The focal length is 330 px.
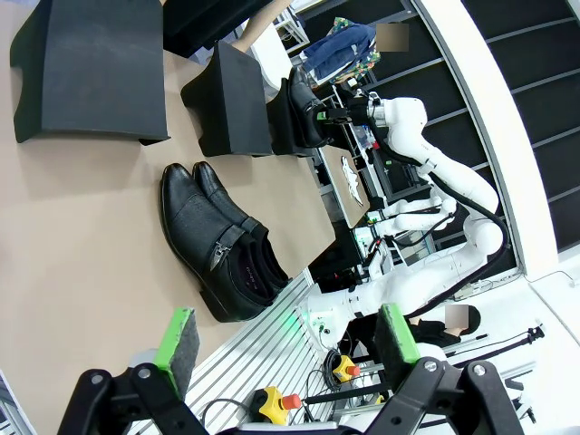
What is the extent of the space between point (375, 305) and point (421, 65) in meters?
4.415

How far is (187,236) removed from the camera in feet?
1.524

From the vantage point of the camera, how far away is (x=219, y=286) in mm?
468

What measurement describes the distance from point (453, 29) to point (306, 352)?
4.705 metres

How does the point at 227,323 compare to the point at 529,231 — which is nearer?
the point at 227,323

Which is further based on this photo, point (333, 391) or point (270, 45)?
point (270, 45)

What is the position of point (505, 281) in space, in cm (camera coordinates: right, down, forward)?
(331.9, 90.4, 425.4)

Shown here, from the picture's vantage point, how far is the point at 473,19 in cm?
353.4

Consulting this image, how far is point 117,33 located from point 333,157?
207.6 cm

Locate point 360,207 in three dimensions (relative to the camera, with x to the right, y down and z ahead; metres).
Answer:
(0.574, -0.127, 2.629)

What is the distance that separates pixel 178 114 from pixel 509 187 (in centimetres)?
470.0

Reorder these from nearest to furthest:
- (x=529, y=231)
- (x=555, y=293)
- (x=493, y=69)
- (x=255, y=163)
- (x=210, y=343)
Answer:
(x=210, y=343)
(x=255, y=163)
(x=555, y=293)
(x=493, y=69)
(x=529, y=231)

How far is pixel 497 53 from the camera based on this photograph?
11.631 feet

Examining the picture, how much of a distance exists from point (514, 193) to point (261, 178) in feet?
14.695

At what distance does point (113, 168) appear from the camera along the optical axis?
0.414 m

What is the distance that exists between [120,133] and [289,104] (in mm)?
692

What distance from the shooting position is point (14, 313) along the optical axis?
0.755 ft

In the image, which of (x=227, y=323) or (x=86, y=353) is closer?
(x=86, y=353)

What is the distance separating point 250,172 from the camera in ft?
2.630

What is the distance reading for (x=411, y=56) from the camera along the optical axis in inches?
165.98

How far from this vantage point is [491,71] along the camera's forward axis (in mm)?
3638

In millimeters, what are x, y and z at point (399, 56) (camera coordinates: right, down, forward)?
(1631, -2471, 4283)

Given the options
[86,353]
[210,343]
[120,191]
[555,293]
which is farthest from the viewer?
[555,293]
